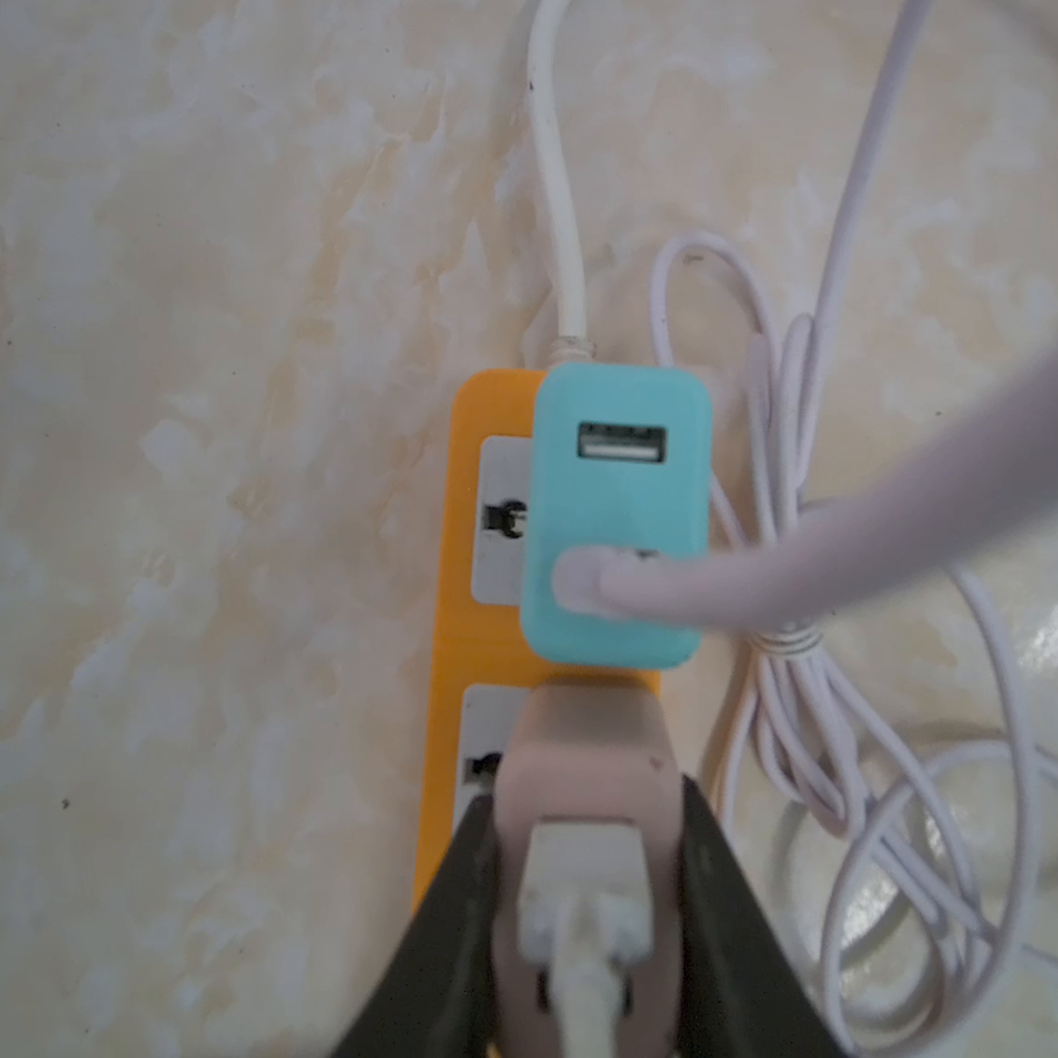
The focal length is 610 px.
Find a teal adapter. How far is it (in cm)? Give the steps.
Location: (619, 418)
Edges: (528, 510), (707, 522)
Size in the image = sqrt((707 - 528)^2 + (522 - 510)^2) = 179 px
Actual size: about 2.5 cm
Depth = focal length * actual size / size in the image = 610 * 2.5 / 179 = 8.5 cm
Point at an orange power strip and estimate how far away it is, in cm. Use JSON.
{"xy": [487, 661], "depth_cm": 12.4}
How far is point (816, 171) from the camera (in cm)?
16.5
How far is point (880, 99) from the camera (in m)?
0.166
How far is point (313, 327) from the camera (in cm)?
16.6
